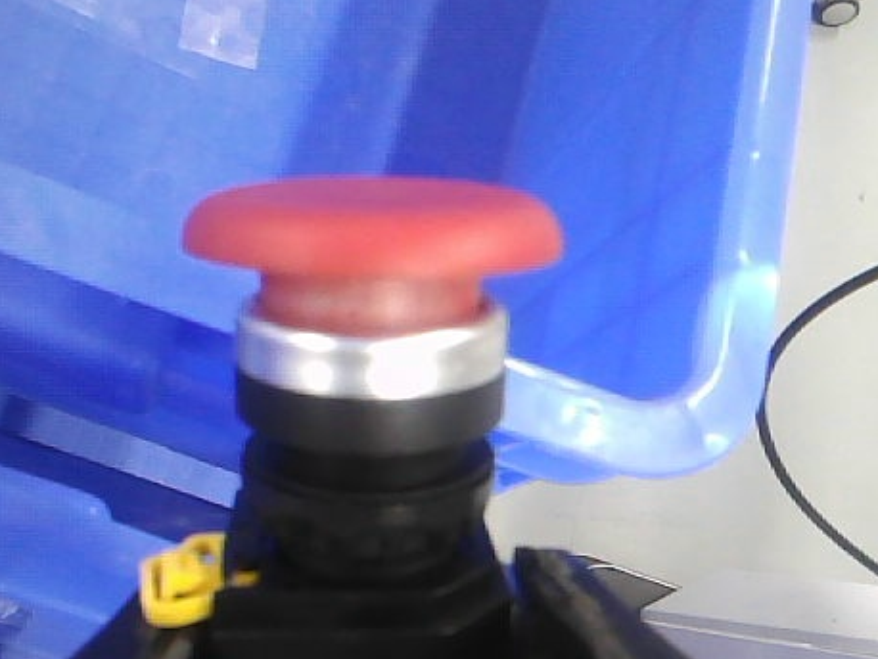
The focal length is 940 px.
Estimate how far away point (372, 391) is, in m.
0.092
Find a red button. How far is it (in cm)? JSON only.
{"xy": [357, 253], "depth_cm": 8.6}
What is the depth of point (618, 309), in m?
0.223
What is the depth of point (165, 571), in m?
0.105
